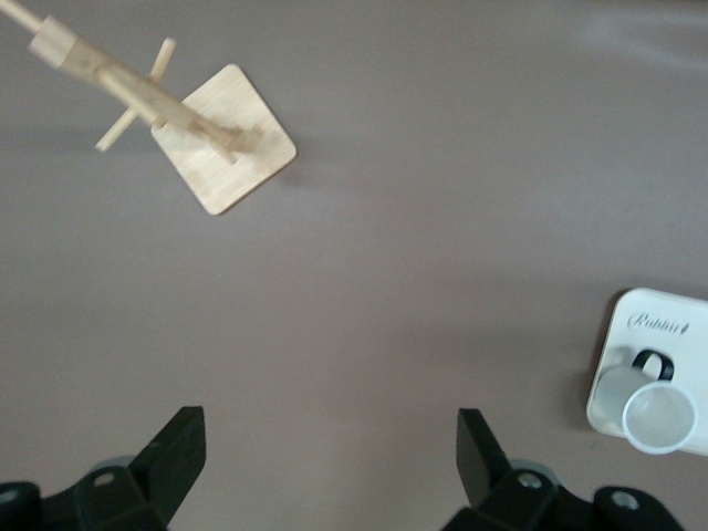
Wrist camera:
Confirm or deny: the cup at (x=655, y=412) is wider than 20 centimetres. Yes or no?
No.
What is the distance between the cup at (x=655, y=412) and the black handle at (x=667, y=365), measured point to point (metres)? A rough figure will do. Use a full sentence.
The Euclidean distance from the cup at (x=655, y=412) to the black handle at (x=667, y=365) measures 0.09 metres.
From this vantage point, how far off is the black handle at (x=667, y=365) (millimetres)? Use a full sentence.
The range from the camera to the black handle at (x=667, y=365) is 565 millimetres.
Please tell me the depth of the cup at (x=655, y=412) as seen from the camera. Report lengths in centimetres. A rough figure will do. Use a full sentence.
The camera is separated from the cup at (x=655, y=412) by 61 centimetres.
